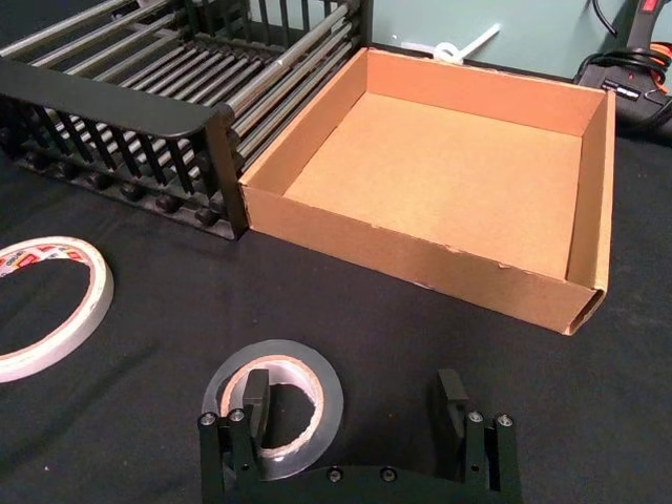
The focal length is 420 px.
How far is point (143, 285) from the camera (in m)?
0.246
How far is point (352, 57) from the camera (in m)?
0.368
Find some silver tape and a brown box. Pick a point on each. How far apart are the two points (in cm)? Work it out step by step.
Silver tape: at (295, 364), depth ≈ 19.7 cm
Brown box: at (458, 181), depth ≈ 30.1 cm
Offset in the image plane ≈ 15.2 cm
Depth offset = 30.1 − 19.7 = 10.4 cm
Straight-line distance = √(offset in the image plane² + depth offset²) = √(15.2² + 10.4²) = 18.4 cm
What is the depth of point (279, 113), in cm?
28.1
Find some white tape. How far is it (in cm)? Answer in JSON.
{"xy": [59, 343], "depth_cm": 21.1}
